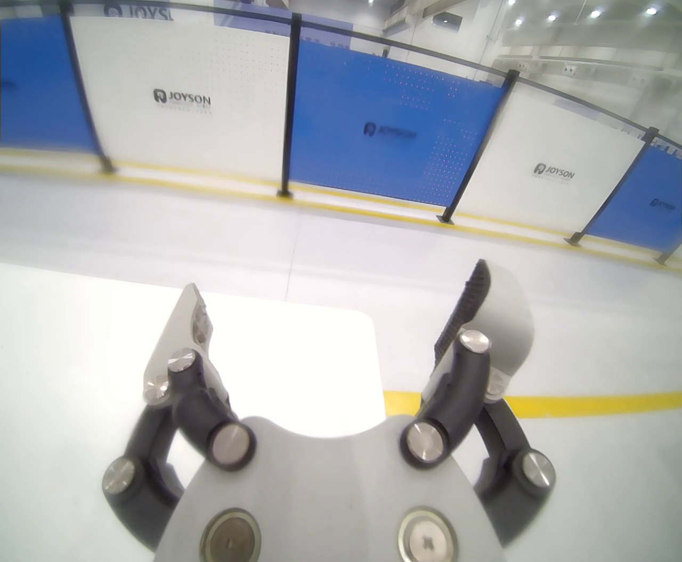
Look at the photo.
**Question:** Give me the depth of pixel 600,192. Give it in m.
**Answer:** 2.19m

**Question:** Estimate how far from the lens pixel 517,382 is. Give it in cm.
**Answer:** 117cm

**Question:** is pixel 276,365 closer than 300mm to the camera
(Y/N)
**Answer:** N

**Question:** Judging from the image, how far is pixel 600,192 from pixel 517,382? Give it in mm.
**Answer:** 2243mm

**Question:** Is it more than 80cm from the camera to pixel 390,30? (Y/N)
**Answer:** Y

